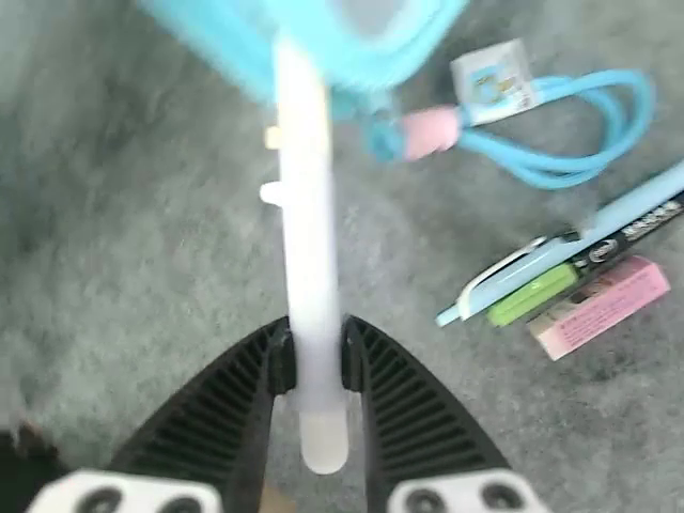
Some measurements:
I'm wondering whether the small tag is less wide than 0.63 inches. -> no
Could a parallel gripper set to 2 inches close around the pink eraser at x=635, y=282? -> yes
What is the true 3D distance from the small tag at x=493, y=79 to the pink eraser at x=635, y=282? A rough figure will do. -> 4 inches
